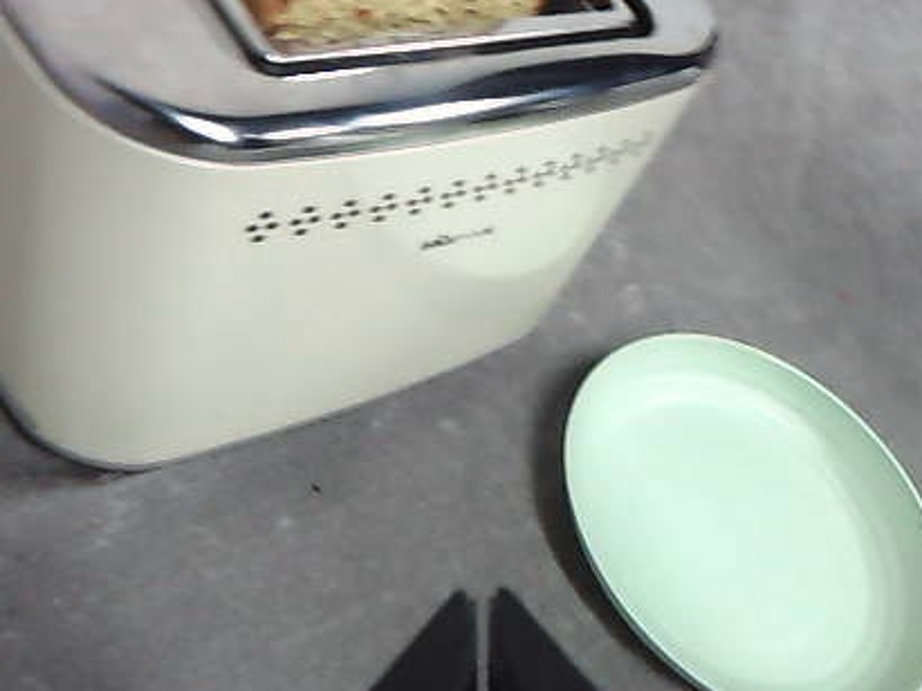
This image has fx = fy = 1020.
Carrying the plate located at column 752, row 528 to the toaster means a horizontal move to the left in the frame.
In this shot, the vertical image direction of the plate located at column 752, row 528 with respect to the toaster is down.
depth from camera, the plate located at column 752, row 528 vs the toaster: farther
